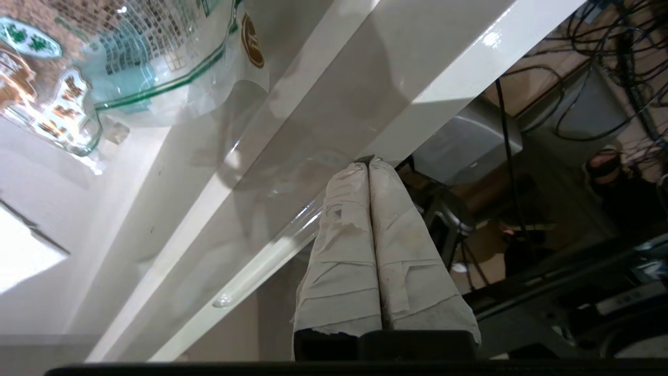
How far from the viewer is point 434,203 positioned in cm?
73.0

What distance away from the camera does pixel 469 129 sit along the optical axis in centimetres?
61.5

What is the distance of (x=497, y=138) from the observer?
637mm

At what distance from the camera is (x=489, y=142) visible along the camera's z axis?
64.5 centimetres
